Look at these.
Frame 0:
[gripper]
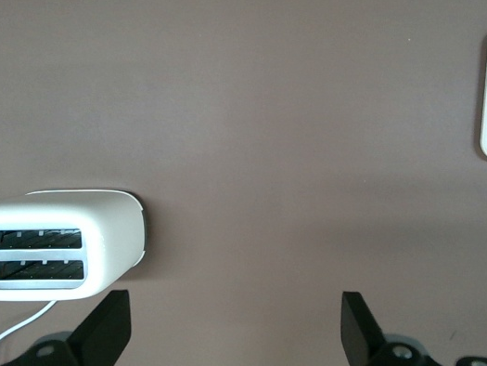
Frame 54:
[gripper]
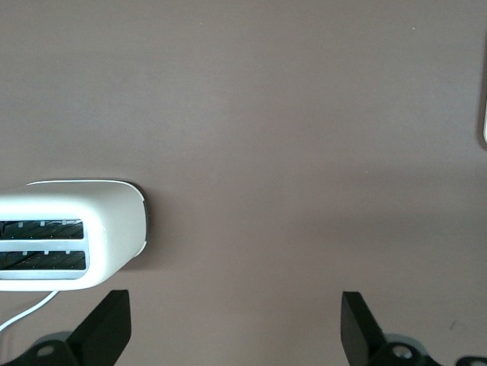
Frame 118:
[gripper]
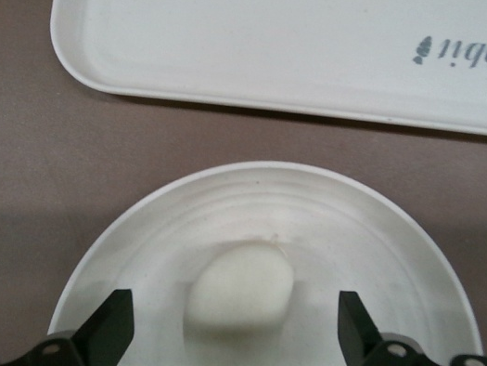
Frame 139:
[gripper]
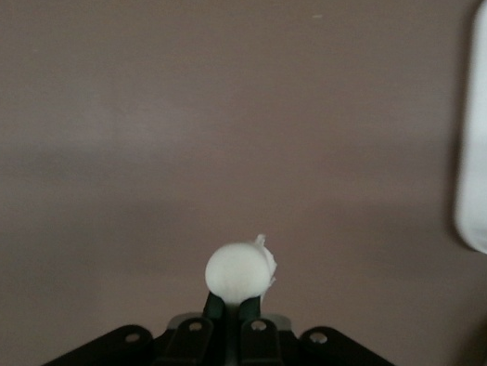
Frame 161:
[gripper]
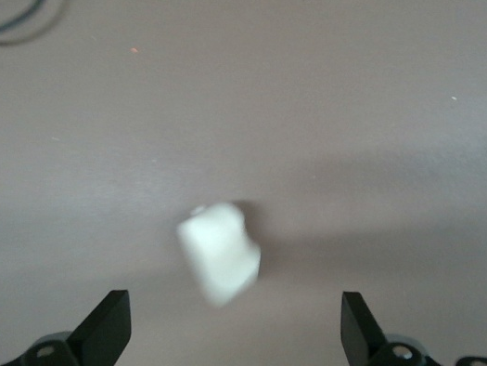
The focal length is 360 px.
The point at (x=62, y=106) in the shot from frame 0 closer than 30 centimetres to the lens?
No.

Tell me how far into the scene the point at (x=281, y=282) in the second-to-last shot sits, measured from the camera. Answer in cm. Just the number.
33.1

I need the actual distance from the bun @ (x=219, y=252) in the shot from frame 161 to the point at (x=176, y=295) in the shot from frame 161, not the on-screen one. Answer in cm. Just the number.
5.3

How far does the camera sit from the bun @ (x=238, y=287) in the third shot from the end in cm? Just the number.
17.4

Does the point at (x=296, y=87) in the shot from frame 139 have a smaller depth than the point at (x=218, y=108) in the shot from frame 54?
Yes.

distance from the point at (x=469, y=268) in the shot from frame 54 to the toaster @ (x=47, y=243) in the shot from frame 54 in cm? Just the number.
67.1

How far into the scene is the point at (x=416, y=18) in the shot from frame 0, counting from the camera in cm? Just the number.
57.2

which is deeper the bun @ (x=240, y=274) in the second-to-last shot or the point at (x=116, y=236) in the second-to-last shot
point at (x=116, y=236) in the second-to-last shot

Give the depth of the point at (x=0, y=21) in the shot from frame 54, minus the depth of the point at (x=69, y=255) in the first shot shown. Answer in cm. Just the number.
10.9

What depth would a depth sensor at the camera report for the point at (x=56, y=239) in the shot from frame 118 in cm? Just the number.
18.6

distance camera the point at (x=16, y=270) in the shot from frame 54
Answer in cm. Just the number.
50.2

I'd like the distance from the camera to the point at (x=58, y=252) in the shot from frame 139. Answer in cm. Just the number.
35.8

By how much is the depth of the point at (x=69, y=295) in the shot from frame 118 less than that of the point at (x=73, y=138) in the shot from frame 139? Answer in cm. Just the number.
18.2

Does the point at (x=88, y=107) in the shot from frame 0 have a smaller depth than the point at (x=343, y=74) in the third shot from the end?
No.

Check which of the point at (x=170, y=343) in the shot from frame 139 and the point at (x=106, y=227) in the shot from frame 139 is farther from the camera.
point at (x=106, y=227) in the shot from frame 139

